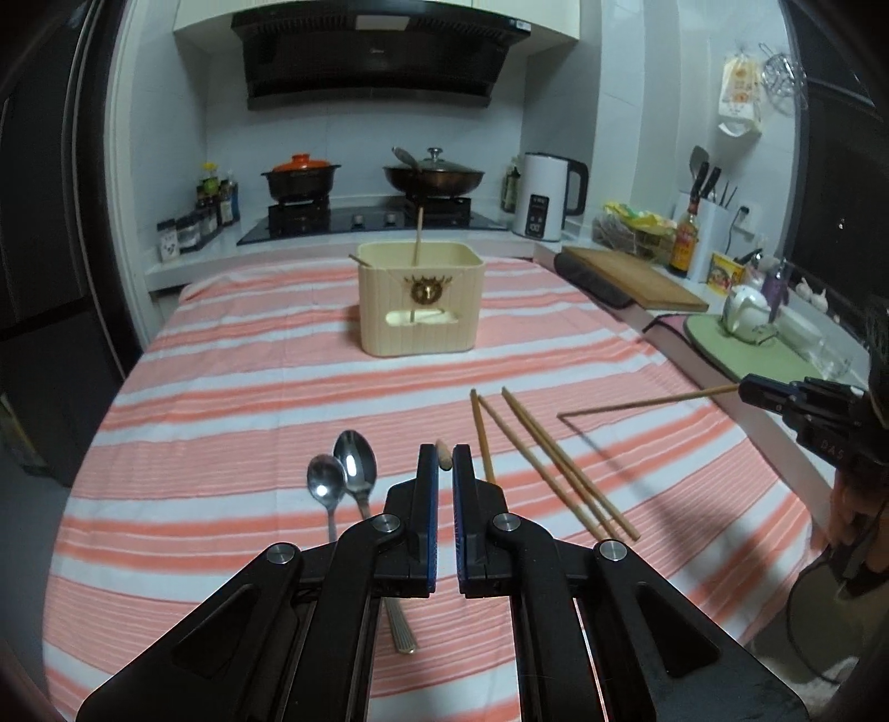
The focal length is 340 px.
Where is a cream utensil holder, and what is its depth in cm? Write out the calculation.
Location: (443, 289)
Edges: (360, 300), (481, 293)
Apparent size = sqrt((481 - 360)^2 + (300 - 293)^2) = 121 px
Physical size: about 15.4 cm
Distance from the camera = focal length * physical size / apparent size = 340 * 15.4 / 121 = 43.3 cm
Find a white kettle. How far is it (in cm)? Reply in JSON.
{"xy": [542, 209], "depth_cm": 80.3}
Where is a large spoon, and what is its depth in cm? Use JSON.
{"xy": [353, 450], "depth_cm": 29.1}
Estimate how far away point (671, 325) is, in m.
0.466
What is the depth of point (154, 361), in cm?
40.3
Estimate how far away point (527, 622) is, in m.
0.052
